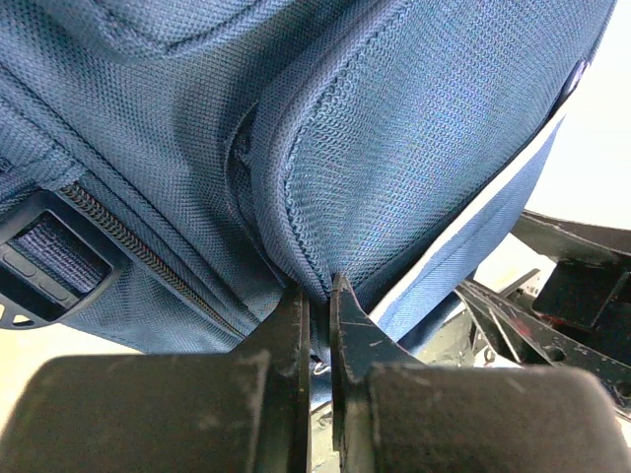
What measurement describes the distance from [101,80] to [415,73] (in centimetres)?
8.4

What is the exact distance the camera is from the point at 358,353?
0.253ft

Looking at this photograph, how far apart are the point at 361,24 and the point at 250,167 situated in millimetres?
47

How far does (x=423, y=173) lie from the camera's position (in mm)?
138

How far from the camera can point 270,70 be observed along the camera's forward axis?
0.105m

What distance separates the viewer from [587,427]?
0.030 metres

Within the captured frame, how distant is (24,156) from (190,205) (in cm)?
4.0

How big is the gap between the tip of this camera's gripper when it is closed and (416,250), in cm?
4.4

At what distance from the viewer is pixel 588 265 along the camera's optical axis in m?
0.246

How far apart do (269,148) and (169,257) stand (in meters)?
0.047

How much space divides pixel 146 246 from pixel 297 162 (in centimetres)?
5.1

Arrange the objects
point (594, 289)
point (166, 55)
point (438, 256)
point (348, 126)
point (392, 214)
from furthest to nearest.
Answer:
1. point (594, 289)
2. point (438, 256)
3. point (392, 214)
4. point (348, 126)
5. point (166, 55)

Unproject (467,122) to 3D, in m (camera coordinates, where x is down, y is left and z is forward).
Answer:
(-0.041, -0.053, 0.138)

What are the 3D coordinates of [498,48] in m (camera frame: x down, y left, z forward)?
(-0.063, -0.059, 0.127)

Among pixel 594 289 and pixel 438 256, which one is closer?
pixel 438 256

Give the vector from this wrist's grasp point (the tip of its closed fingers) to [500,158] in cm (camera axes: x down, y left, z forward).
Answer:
(-5.3, -7.7, 1.7)

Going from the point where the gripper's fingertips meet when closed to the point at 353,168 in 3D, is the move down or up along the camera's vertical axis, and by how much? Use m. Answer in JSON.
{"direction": "up", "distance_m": 0.040}

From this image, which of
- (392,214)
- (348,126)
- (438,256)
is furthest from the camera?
(438,256)

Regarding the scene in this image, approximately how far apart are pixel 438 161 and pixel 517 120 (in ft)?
0.154

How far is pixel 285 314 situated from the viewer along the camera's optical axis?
4.03 inches

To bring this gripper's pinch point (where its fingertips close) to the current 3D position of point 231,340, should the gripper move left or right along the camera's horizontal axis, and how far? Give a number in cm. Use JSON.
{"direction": "left", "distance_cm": 3.6}

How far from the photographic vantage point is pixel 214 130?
0.340 ft

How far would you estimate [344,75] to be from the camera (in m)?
0.098

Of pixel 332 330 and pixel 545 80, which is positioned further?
pixel 545 80

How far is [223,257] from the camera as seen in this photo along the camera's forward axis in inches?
4.93

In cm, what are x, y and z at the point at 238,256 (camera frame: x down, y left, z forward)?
(0.7, 2.7, 12.8)

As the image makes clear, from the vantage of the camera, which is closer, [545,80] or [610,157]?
[545,80]
